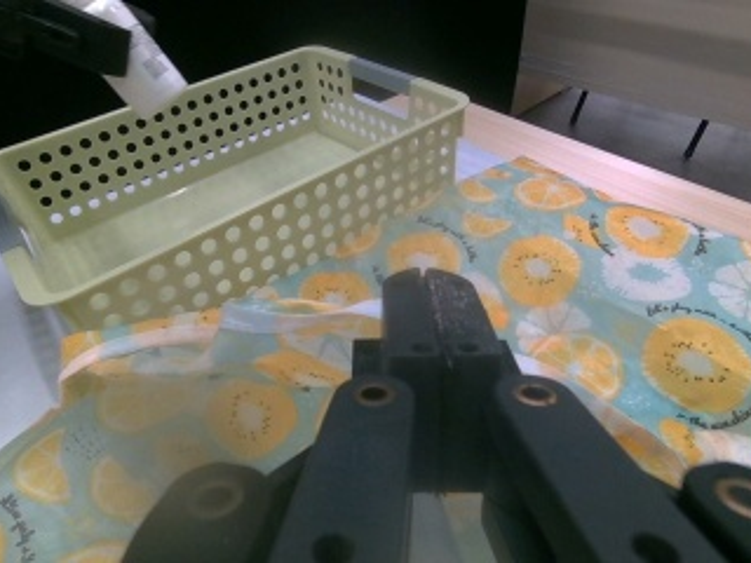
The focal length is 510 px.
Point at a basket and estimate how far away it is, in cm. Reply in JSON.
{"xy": [156, 214], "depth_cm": 42.6}
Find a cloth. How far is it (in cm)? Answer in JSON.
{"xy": [705, 341], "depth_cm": 25.4}
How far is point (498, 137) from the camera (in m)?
0.501
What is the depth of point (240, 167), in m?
0.476
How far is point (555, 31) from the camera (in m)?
1.464
